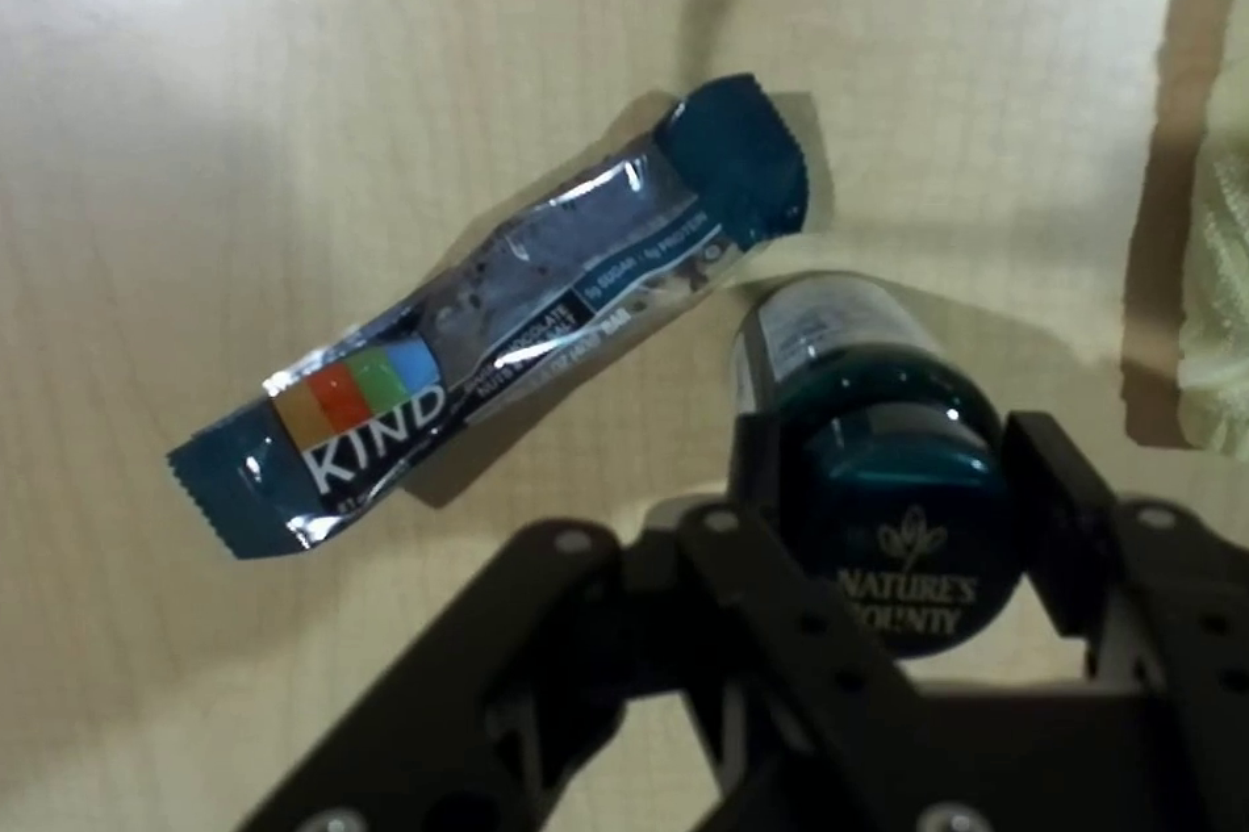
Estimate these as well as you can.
Measured side to side, is the KIND snack bar larger than 2 centimeters?
Yes.
the smaller bottle vs the KIND snack bar, which is further away
Tell me briefly.
I think the KIND snack bar.
How much length does the KIND snack bar have, in centimeters? Tell me briefly.
Maybe 15.4 centimeters.
